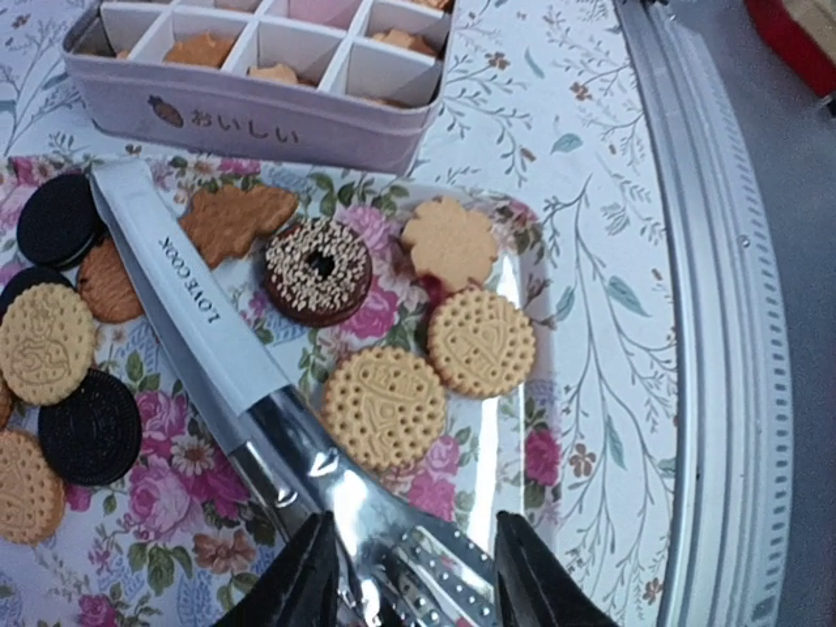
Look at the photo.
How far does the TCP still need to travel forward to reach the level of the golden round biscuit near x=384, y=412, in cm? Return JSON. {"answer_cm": 7.0}
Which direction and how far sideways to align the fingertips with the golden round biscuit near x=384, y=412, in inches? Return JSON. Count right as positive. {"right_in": -0.5}
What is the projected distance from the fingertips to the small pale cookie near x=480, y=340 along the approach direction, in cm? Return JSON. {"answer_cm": 9.8}
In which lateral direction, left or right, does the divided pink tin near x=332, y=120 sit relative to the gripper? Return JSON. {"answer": "left"}
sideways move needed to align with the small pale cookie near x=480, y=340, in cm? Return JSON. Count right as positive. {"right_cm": 2.6}
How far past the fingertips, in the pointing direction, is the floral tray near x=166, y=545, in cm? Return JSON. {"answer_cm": 2.3}
